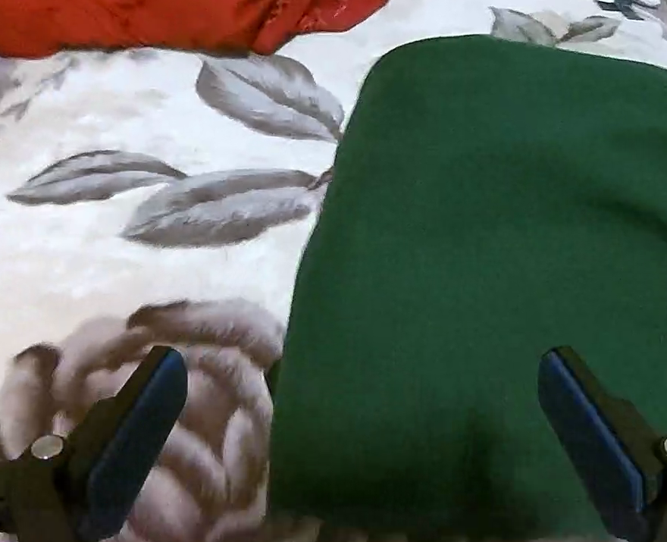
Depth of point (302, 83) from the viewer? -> 51.9 cm
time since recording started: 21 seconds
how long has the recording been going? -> 21 seconds
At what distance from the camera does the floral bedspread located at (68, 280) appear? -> 37.7 cm
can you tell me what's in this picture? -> a smooth green cloth and a bit of red fabric lie on a pale floral cover, with two dark gripper fingers at the bottom.
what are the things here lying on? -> they're lying on a pale fabric printed with flowers and leaves.
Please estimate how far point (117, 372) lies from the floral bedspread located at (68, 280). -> 10.9 cm
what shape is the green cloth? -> it looks roughly rectangular with a rounded corner at the top left.
